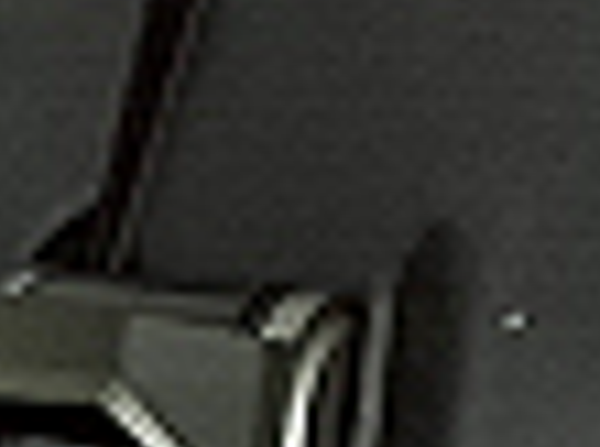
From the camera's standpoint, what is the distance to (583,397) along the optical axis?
41.2cm

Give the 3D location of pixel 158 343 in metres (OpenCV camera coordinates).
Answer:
(-0.049, 0.042, 0.339)

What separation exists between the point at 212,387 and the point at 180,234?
0.708ft

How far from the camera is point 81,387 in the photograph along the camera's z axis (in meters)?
0.31

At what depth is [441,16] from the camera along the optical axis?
53.9 cm

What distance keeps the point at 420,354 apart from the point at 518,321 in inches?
1.80

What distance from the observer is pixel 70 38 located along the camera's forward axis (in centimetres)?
60.8

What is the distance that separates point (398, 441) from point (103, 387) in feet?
0.49

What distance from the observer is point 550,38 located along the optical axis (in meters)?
0.47

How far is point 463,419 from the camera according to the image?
42.4 cm

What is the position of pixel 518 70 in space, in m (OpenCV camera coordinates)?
(0.101, -0.070, 0.467)

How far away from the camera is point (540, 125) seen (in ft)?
1.50

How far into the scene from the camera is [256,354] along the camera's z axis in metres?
0.37

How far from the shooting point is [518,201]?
44.7 cm

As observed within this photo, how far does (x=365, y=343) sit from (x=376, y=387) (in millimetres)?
19

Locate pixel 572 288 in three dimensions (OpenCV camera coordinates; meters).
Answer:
(0.118, 0.029, 0.429)
